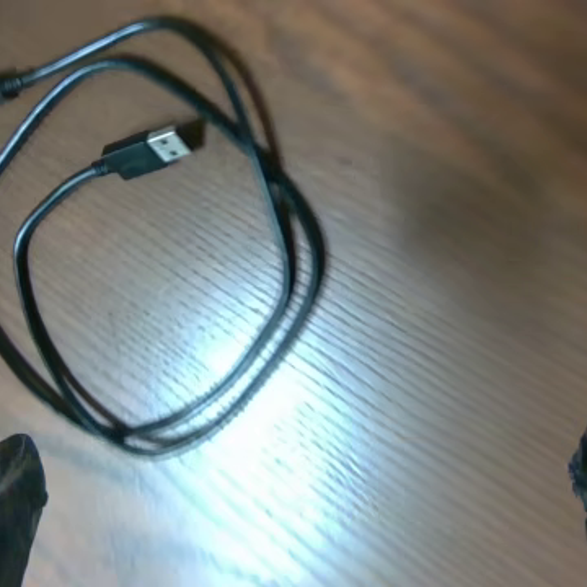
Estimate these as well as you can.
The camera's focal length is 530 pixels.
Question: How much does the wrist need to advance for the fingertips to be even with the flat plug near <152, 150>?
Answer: Close to 12.9 centimetres.

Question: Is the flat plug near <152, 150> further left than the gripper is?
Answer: yep

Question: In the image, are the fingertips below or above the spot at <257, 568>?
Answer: The fingertips appear above the spot at <257, 568> in the image.

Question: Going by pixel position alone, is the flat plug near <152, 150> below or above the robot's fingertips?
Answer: The flat plug near <152, 150> appears above the robot's fingertips in the 2D image.

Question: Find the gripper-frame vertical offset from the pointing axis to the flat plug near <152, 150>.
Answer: Move 3.7 centimetres up.

